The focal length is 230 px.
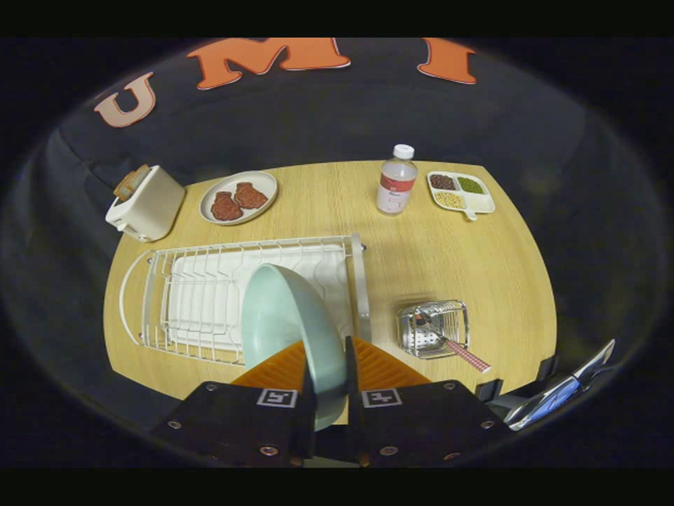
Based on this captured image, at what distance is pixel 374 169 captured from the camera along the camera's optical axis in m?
0.523

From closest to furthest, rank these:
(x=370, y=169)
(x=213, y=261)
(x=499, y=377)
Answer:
(x=499, y=377), (x=213, y=261), (x=370, y=169)

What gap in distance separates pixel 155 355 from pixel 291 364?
1.642ft

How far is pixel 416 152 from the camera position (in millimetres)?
547

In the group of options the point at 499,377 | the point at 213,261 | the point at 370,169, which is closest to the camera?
the point at 499,377

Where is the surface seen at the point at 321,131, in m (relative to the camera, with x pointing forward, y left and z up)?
(0.492, 0.033, 0.345)

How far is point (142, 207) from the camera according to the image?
35.8 cm

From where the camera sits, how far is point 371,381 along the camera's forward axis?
0.286 feet

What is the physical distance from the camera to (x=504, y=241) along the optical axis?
41.6 cm

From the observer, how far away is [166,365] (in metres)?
0.339

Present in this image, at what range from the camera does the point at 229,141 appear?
0.492 metres

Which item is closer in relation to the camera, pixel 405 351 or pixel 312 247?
pixel 405 351

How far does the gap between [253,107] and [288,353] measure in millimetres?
560

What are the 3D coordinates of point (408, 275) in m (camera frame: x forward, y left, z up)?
(0.400, -0.129, -0.046)

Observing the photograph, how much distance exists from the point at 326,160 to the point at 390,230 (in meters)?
0.304

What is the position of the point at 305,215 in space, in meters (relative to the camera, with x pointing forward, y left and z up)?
(0.472, 0.066, 0.091)

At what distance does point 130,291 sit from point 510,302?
2.999 ft

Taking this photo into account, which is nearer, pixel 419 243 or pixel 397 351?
pixel 397 351

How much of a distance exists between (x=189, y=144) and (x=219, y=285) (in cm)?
46.1

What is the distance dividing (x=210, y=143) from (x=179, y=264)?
1.227 feet

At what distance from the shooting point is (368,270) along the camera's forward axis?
411 mm

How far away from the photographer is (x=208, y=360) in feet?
1.103
